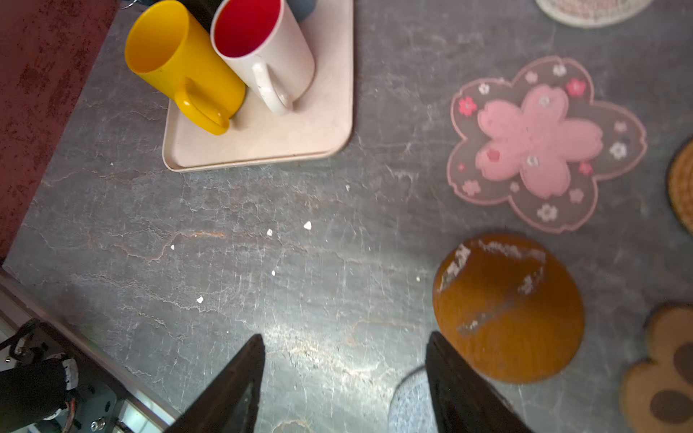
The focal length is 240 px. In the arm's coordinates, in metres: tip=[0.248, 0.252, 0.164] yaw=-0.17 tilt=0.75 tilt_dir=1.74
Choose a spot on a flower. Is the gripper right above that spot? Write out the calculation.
Flower: at (540, 142)
Where the gripper would land: (386, 303)
Offset right in the picture ≈ 0.146 m
Offset up in the picture ≈ 0.134 m
Picture right, in the arm's axes = (cos(yaw), sin(yaw)) = (cos(-0.17), sin(-0.17)) = (0.986, -0.169)
Picture up, in the arm's axes = (-sin(yaw), cos(yaw)) = (0.169, 0.986)
Move = offset right × picture right + offset up × picture up = 0.146 × (0.986, -0.169) + 0.134 × (0.169, 0.986) = (0.167, 0.107) m
New position = tip + move = (0.248, 0.252) + (0.167, 0.107) = (0.415, 0.359) m
Distance to move = √(0.167² + 0.107²) = 0.198 m
Lined up (within 0.02 m)? 0.198 ≥ 0.02, so no
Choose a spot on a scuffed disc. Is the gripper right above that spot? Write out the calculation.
Scuffed disc: at (508, 306)
Where the gripper would land: (386, 303)
Offset right in the picture ≈ 0.100 m
Offset up in the picture ≈ 0.000 m
Picture right, in the arm's axes = (cos(yaw), sin(yaw)) = (cos(-0.17), sin(-0.17)) = (0.986, -0.169)
Picture up, in the arm's axes = (-sin(yaw), cos(yaw)) = (0.169, 0.986)
Move = offset right × picture right + offset up × picture up = 0.100 × (0.986, -0.169) + 0.000 × (0.169, 0.986) = (0.099, -0.017) m
New position = tip + move = (0.248, 0.252) + (0.099, -0.017) = (0.347, 0.235) m
Distance to move = √(0.099² + (-0.017)²) = 0.100 m
Lined up (within 0.02 m)? 0.100 ≥ 0.02, so no
